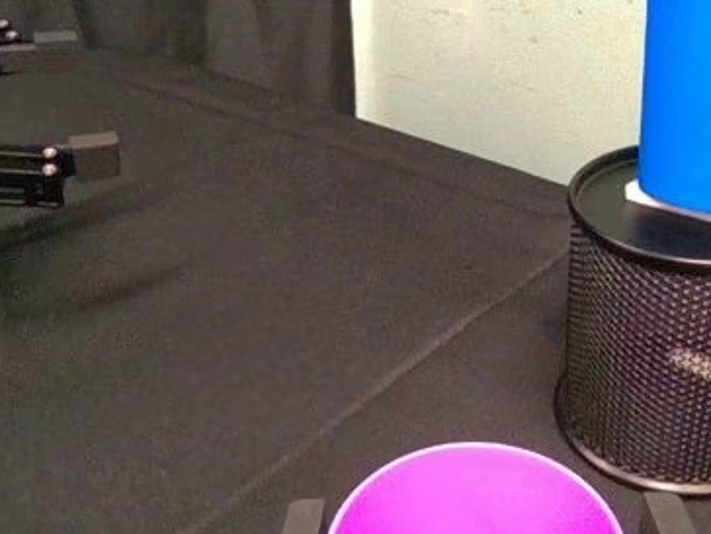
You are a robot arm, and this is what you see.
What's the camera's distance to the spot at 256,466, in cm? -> 29 cm
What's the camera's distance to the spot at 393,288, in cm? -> 39 cm
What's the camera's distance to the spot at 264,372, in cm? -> 34 cm
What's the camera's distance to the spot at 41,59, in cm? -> 37 cm
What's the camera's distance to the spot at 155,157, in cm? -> 56 cm
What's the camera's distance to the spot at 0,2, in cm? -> 75 cm
